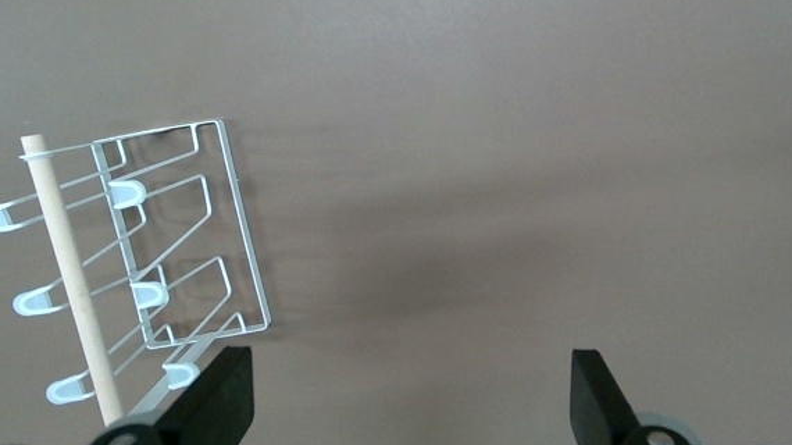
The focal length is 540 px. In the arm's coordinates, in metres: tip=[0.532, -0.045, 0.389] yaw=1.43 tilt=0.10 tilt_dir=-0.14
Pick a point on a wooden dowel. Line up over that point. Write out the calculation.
Wooden dowel: pixel (47, 189)
Going straight down, the gripper lands at: (438, 144)
Offset right in the picture ≈ -0.267 m
Offset up in the picture ≈ 0.005 m (measured parallel to the ground, though from here the point appears below the landing spot)
Picture right, in the arm's axes = (cos(yaw), sin(yaw)) = (cos(1.43), sin(1.43)) = (0.140, 0.990)
Picture up, in the arm's axes = (-sin(yaw), cos(yaw)) = (-0.990, 0.140)
Move = offset right * picture right + offset up * picture up = -0.267 * (0.140, 0.990) + 0.005 * (-0.990, 0.140) = (-0.042, -0.264) m
Target = tip + move = (0.532, -0.045) + (-0.042, -0.264) = (0.490, -0.309) m
Length of the move = sqrt((-0.042)^2 + (-0.264)^2) = 0.267 m
Lined up before the move (within 0.02 m)? 0.267 >= 0.02, so no
